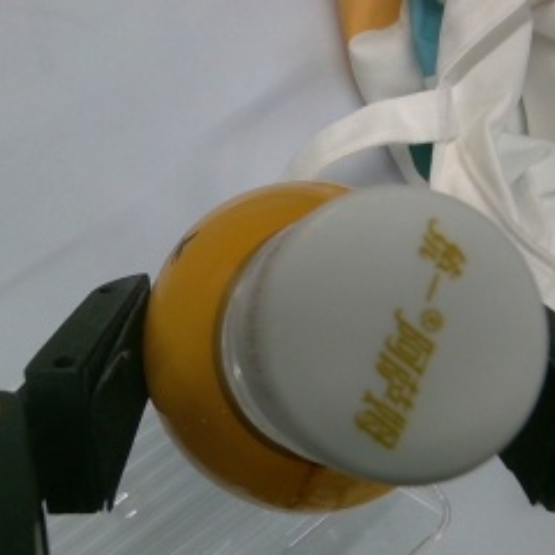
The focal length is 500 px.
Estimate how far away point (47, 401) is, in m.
0.068
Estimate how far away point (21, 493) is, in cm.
5.3
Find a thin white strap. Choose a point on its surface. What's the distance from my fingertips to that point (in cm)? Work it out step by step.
Where the fingertips would meet: at (297, 311), depth ≈ 11.4 cm
Thin white strap: at (405, 121), depth ≈ 23.9 cm
Forward = object depth - fingertip depth = 23.9 - 11.4 = 12.5 cm
Right of the fingertips ≈ 6.3 cm
Down from the fingertips ≈ -8.2 cm
Distance = sqrt(forward^2 + right^2 + down^2) = sqrt(12.5^2 + 6.3^2 + (-8.2)^2) = 16.2 cm
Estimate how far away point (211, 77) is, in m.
0.310
